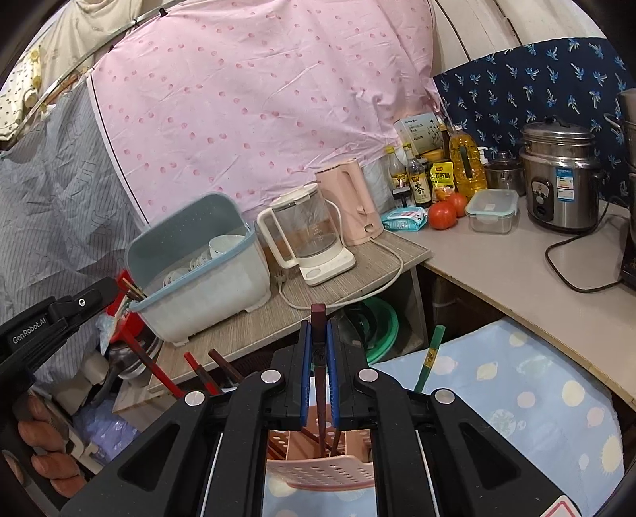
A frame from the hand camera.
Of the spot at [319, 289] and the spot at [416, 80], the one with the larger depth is the spot at [416, 80].
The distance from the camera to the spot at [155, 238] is 24 inches.
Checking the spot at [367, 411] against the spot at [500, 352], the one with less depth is the spot at [367, 411].
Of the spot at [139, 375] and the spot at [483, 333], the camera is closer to the spot at [483, 333].
